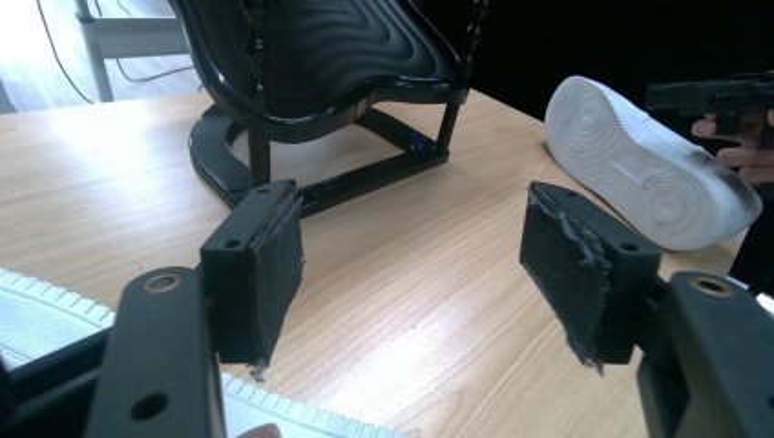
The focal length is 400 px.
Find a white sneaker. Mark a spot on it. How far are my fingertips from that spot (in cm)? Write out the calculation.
Where the fingertips would meet: at (420, 245), depth ≈ 11.4 cm
White sneaker: at (681, 196), depth ≈ 39.9 cm
Ahead = object depth − fingertip depth = 39.9 − 11.4 = 28.5 cm
Right of the fingertips ≈ 29.0 cm
Down from the fingertips ≈ -3.1 cm
Straight-line distance = √(ahead² + right² + down²) = √(28.5² + 29.0² + (-3.1)²) = 40.8 cm
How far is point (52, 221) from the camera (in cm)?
30.3
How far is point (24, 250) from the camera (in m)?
0.278
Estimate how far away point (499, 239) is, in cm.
38.8
